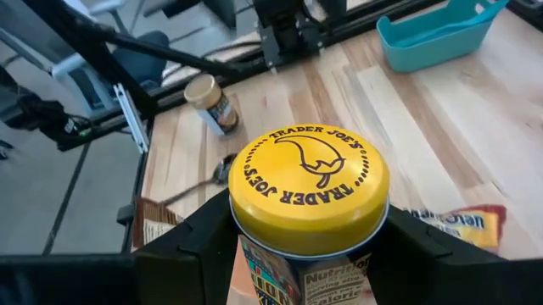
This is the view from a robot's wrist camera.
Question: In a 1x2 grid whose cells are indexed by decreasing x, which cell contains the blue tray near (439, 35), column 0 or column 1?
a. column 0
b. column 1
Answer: a.

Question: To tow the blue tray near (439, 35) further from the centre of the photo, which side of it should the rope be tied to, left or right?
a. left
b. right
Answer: b.

